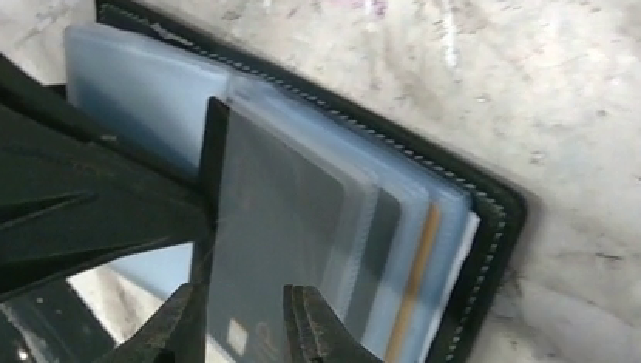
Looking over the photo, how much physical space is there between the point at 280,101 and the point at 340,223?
37mm

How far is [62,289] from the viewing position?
31.8 cm

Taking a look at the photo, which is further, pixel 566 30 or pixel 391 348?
pixel 391 348

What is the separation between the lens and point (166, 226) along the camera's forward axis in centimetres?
19.7

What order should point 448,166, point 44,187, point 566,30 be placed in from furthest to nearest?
1. point 44,187
2. point 448,166
3. point 566,30

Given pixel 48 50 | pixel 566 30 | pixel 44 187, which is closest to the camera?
pixel 566 30

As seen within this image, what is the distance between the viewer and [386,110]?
0.166 meters

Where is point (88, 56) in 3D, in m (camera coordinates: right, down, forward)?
(-0.078, -0.042, 0.221)

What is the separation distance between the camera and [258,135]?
7.10 inches

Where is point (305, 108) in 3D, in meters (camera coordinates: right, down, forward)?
(-0.004, -0.019, 0.177)

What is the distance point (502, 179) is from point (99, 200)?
0.110 meters

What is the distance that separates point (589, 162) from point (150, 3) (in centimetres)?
14.5

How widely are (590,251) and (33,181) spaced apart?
0.142 meters

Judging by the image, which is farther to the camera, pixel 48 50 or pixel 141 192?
pixel 48 50

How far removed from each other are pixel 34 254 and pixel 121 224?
0.095 ft

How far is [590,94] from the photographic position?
0.134 metres

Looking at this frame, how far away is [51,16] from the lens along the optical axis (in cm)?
25.8

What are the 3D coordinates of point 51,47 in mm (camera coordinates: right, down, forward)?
(-108, -54, 264)

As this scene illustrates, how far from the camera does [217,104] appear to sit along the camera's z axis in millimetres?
189

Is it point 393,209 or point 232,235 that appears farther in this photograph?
point 232,235

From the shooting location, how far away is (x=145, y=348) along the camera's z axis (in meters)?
0.100

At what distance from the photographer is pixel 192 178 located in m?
0.203

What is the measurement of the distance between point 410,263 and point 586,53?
0.060 meters
